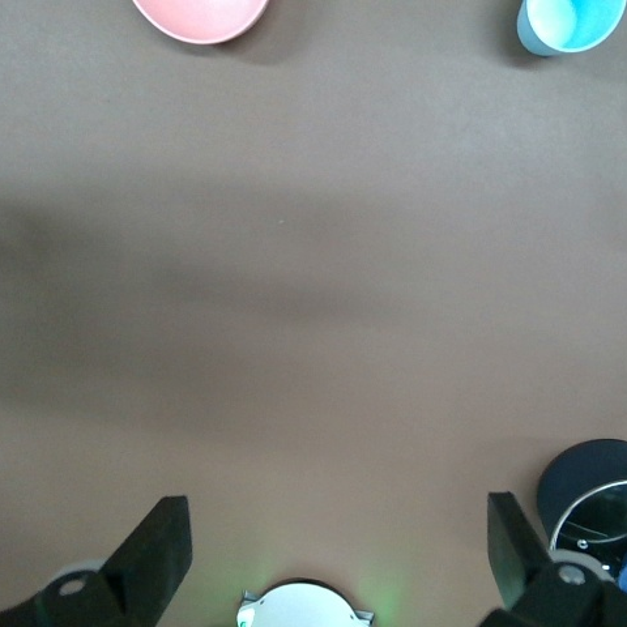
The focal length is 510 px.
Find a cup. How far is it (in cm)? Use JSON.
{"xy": [555, 26], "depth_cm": 46.5}
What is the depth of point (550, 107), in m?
0.493
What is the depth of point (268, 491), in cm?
64.8
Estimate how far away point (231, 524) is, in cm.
66.7
